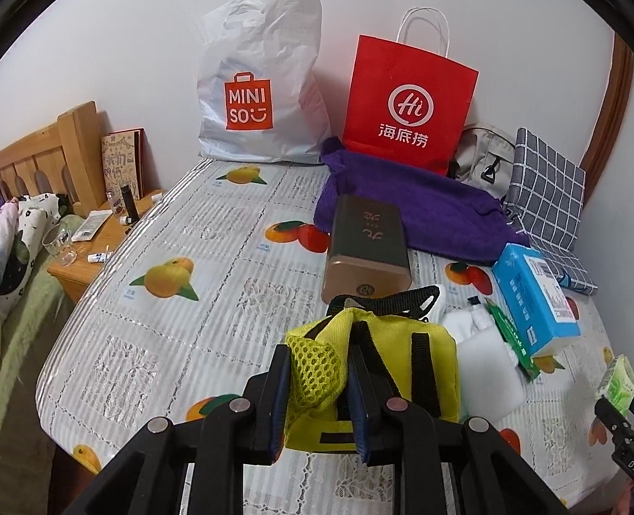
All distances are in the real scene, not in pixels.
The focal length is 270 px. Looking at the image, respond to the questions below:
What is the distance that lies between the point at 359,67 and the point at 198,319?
0.472 metres

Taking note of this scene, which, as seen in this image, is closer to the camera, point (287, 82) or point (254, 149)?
point (287, 82)

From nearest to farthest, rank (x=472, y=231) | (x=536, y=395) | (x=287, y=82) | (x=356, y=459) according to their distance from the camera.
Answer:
(x=356, y=459) → (x=536, y=395) → (x=287, y=82) → (x=472, y=231)

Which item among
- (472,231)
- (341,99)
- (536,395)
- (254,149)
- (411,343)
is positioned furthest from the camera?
(341,99)

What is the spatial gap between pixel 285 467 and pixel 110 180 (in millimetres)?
879

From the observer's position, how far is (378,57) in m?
0.377

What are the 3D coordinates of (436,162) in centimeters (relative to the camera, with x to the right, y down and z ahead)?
(24.1, -19.8, 49.2)

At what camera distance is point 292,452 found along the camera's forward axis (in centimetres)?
16.9

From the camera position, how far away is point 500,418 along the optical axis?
0.168 m

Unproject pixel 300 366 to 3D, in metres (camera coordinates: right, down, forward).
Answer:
(-0.006, 0.041, 0.097)

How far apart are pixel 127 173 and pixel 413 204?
75.9 centimetres

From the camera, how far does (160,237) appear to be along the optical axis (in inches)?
12.52

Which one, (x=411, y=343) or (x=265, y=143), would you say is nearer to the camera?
(x=411, y=343)

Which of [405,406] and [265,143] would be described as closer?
[405,406]

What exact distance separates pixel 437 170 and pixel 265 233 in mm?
384

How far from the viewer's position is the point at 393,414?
0.216 ft

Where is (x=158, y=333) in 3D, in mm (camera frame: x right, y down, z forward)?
(-155, 70, 223)

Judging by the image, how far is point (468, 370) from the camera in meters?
0.197

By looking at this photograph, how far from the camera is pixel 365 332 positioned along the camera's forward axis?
115 mm

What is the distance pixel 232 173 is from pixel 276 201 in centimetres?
11.7

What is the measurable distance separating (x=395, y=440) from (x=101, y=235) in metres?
0.770

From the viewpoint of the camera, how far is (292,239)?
0.345 meters

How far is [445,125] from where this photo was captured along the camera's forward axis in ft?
1.433
